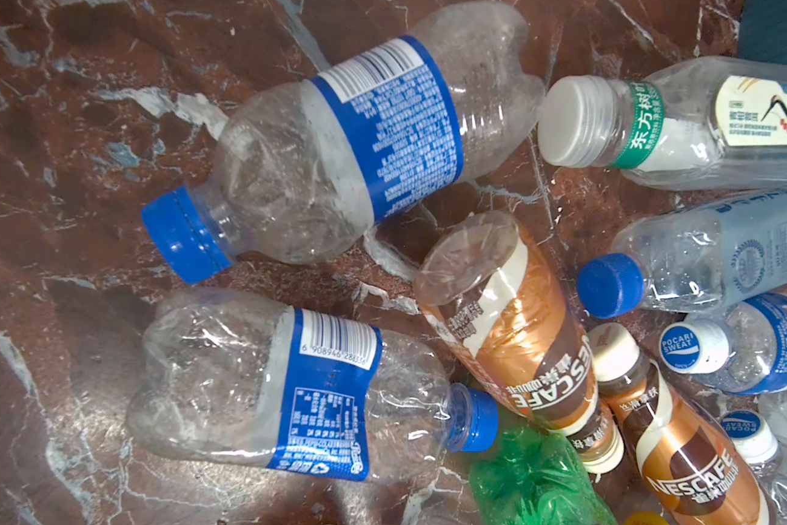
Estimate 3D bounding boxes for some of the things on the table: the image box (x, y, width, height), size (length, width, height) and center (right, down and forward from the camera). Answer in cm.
1. clear plastic bottle: [144, 2, 400, 281]; [14.7, 5.4, 6.2]; [-1.9, -3.6, 17.3] cm
2. clear plastic bottle: [127, 288, 371, 195]; [15.1, 5.5, 5.5]; [-2.0, 5.4, 17.6] cm

